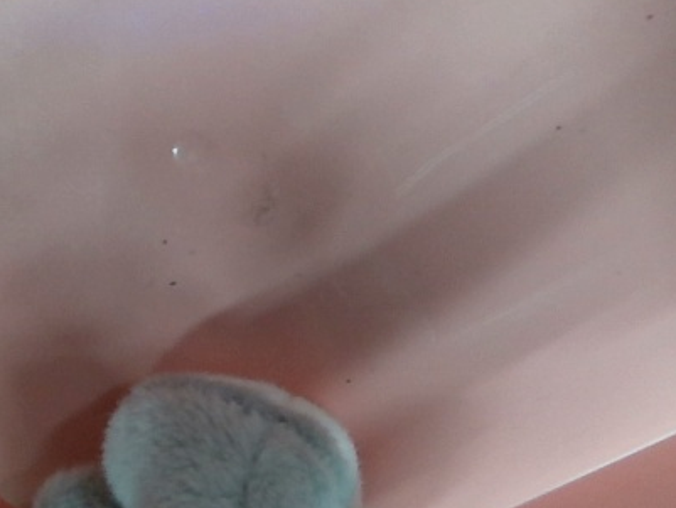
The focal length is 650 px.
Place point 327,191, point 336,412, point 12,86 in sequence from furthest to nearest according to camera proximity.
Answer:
point 336,412 → point 327,191 → point 12,86

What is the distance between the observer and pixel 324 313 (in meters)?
0.163

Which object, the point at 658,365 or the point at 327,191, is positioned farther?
the point at 658,365

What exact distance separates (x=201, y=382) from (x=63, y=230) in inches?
1.83

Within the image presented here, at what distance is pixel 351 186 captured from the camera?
5.84 inches

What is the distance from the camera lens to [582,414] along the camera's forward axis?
0.192 meters

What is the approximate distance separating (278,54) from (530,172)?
0.062m

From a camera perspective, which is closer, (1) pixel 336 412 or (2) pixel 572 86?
(2) pixel 572 86

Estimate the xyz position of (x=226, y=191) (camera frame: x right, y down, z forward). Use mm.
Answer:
(-25, -14, 145)

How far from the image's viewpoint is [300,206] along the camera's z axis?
0.149 meters

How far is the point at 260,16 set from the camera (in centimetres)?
12.9

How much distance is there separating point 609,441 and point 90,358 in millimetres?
153

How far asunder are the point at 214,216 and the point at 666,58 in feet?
0.332

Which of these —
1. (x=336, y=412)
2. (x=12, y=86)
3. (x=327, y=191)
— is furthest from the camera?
(x=336, y=412)

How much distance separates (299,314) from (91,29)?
0.079 metres

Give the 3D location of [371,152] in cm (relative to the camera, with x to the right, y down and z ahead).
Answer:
(0.7, -2.2, 14.5)

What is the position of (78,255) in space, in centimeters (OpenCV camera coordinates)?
(-6.0, 0.0, 14.7)

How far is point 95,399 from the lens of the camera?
16.6 cm

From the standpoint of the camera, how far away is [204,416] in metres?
0.136

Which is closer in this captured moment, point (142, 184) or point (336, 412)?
point (142, 184)

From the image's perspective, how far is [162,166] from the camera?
0.459 feet

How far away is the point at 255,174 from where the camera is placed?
0.471 ft

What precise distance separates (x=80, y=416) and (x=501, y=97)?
131 millimetres
